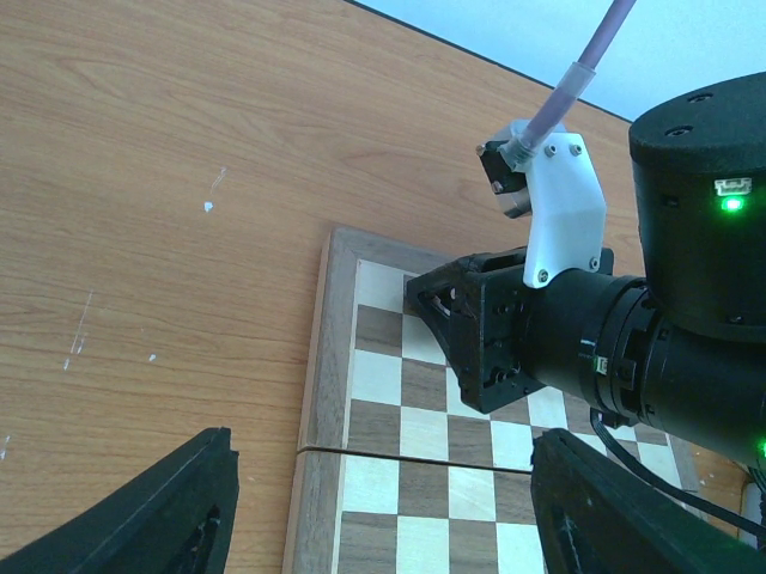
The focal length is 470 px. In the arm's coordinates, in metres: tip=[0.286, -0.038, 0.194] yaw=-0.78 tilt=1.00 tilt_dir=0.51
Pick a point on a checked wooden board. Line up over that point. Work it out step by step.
Checked wooden board: at (411, 483)
Spot straight below the gripper: (249, 512)
Gap right in the image ≈ 0.081 m
Gap up in the image ≈ 0.016 m
Image right, in the arm's axes = (cos(yaw), sin(yaw)) = (cos(-0.78), sin(-0.78)) = (0.711, -0.703)
Image up, in the arm's axes = (-sin(yaw), cos(yaw)) = (0.703, 0.711)
Move = gap right × image right + gap up × image up = 0.081 × (0.711, -0.703) + 0.016 × (0.703, 0.711) = (0.069, -0.046) m
Target = tip + move = (0.286, -0.038) + (0.069, -0.046) = (0.355, -0.084) m
Distance to move = √(0.069² + (-0.046)²) = 0.083 m
Lined up before moving (within 0.02 m)? 0.083 ≥ 0.02, so no
